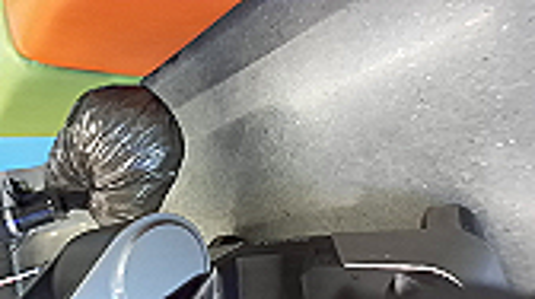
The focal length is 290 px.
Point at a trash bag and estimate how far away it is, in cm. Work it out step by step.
Location: (119, 151)
Edges: (89, 210), (149, 90)
Apparent size = √((149 - 89)² + (210 - 90)²) = 134 px
Real size ≈ 27.0 cm
Distance from the camera = focal length × real size / apparent size = 290 × 27.0 / 134 = 58.4 cm
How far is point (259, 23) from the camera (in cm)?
78.2
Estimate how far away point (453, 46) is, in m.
0.535
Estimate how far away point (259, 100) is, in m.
0.801
